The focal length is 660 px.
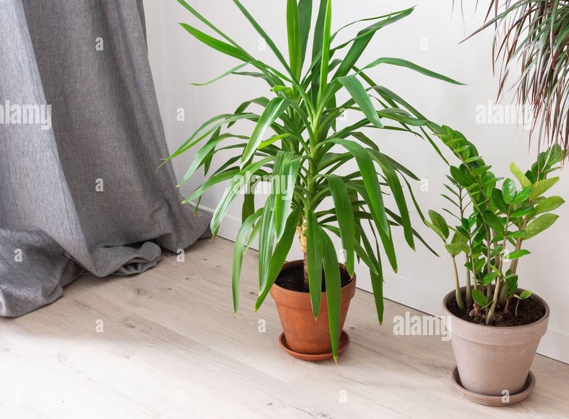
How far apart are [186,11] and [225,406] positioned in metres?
1.63

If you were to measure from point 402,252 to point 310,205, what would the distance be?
23.0 inches

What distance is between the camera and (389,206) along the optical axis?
7.25 ft

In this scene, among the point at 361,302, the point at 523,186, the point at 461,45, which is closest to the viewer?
the point at 523,186

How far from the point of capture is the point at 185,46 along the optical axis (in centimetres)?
271

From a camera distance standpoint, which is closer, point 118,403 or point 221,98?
point 118,403

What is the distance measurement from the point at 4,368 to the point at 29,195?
63 centimetres

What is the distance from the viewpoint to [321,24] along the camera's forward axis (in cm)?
181

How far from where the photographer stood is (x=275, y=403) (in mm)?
1731

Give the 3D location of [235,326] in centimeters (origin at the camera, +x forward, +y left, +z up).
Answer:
(212, 16, -38)

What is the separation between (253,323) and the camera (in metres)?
2.14

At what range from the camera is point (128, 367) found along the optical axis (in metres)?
1.90

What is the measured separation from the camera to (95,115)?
2422mm

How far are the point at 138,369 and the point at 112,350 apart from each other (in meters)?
0.14

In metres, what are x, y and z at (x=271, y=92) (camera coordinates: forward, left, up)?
(2.44, 0.05, 0.43)

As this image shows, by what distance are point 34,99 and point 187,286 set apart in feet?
2.75

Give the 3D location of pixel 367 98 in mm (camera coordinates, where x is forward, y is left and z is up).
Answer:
(1477, -187, 248)

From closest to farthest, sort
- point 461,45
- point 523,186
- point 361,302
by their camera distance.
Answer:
point 523,186 < point 461,45 < point 361,302

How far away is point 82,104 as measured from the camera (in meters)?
2.39

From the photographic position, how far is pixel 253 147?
1.55 meters

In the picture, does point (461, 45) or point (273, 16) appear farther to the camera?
point (273, 16)

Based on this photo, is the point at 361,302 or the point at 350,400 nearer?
the point at 350,400

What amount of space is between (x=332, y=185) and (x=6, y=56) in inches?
47.8
